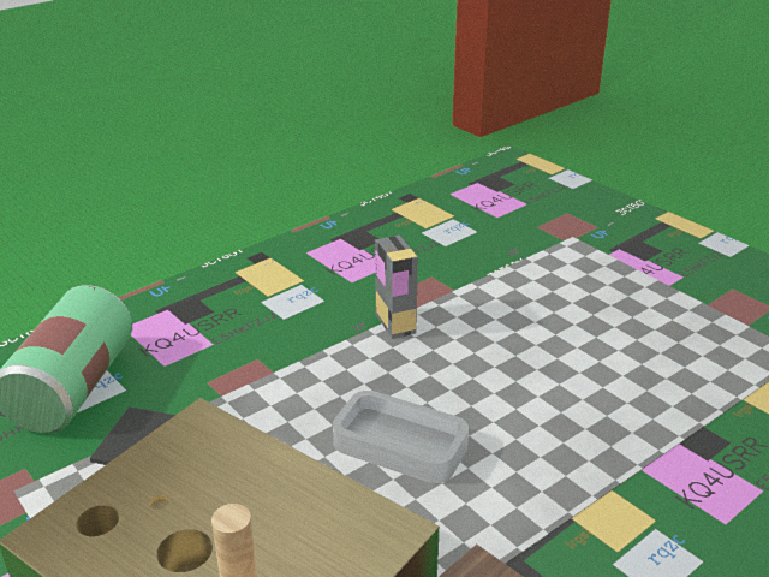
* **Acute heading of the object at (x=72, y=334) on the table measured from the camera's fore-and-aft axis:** 10 degrees
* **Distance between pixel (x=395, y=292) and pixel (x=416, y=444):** 15.3 cm
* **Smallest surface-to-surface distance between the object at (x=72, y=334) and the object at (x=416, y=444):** 19.7 cm
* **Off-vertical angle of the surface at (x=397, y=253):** 90 degrees
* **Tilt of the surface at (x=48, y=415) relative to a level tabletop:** 90 degrees
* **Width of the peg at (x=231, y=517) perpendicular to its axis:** 2.1 cm
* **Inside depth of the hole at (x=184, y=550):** 3.1 cm
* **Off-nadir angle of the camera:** 57 degrees
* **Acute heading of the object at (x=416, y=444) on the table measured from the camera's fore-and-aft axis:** 64 degrees
